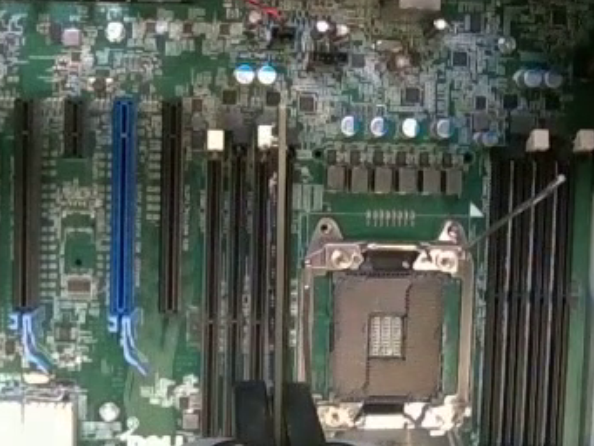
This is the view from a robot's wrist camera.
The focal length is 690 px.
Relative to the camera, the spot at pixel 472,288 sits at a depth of 315 mm.
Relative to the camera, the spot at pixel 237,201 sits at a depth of 294 mm.
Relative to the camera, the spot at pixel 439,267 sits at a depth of 307 mm.
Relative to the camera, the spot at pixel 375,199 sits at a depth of 305 mm.
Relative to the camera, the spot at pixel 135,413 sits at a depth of 298 mm.
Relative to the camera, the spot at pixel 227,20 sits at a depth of 289 mm.
